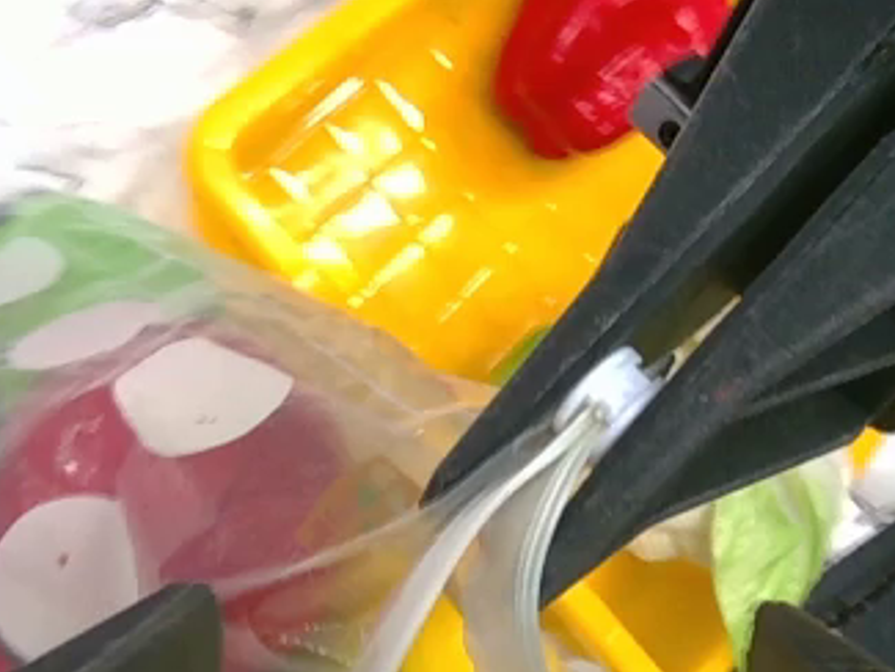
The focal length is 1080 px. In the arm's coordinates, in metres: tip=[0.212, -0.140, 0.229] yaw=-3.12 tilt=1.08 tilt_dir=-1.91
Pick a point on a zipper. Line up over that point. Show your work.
Zipper: at (598, 403)
Spot straight below the gripper: (115, 611)
Offset right in the image ~ 0.008 m
Offset up in the image ~ 0.030 m
Image right, in the arm's axes = (cos(yaw), sin(yaw)) = (cos(-3.12), sin(-3.12)) = (-1.000, -0.022)
Image up, in the arm's axes = (-sin(yaw), cos(yaw)) = (0.022, -1.000)
Move = offset right * image right + offset up * image up = 0.008 * (-1.000, -0.022) + 0.030 * (0.022, -1.000) = (-0.007, -0.030) m
Target = tip + move = (0.212, -0.140) + (-0.007, -0.030) = (0.205, -0.170) m
Length of the move = sqrt((-0.007)**2 + (-0.030)**2) = 0.031 m
Lined up already (within 0.02 m)? 0.031 >= 0.02, so no
